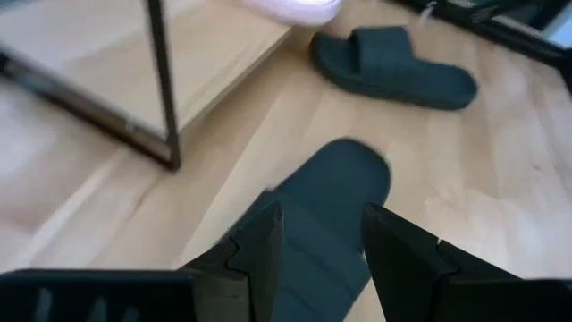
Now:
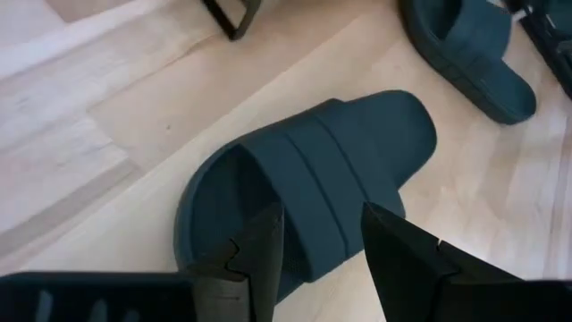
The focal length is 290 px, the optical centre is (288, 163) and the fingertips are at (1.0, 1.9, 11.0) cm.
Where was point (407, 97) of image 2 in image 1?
[345, 143]
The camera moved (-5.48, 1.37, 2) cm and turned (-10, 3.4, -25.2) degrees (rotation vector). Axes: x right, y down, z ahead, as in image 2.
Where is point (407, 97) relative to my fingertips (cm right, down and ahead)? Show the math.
Match in image 1: (345, 143)
Lens distortion: small
Without the rotation = (345, 143) rotated by (10, -3.4, 25.2) degrees = (343, 116)
Disparity in x = 343 − 407 = -64 px
Pixels from centre = 343 − 288 = 55 px
Depth = (focal length × move right − pixels from centre × move ahead) / disparity = (290 × (-5.48) − 55 × 2) / (-64) = (-1589.2 − 110) / (-64) = -1699.2 / (-64) = 26.6 cm
Right of the camera = (x − centre x) × depth / focal length = (407 − 288) × 26.6 / 290 = 10.9 cm
Down from the camera = (y − centre y) × depth / focal length = (97 − 163) × 26.6 / 290 = -6.1 cm
From the fingertips = (right, down, depth) − fingertips = (10.9, -6.1, 26.6) − (1.0, 1.9, 11.0) = (9.9, -8.0, 15.6) cm
Would the fingertips close on that exact spot? no
